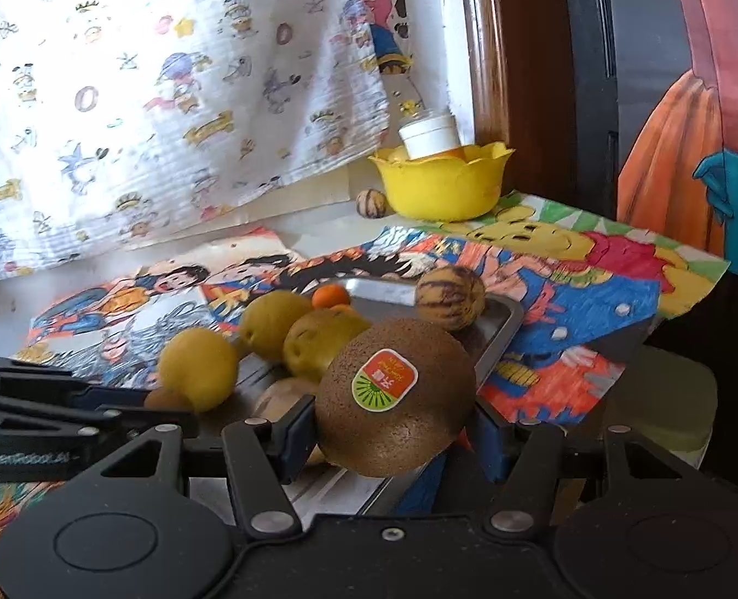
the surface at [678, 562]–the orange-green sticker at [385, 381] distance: 4 in
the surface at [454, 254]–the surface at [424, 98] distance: 16 in
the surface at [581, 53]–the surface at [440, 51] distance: 11 in
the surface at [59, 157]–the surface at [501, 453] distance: 22 in
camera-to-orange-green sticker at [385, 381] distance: 5 in
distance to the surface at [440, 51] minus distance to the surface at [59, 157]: 11 in
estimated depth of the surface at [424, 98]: 26 in
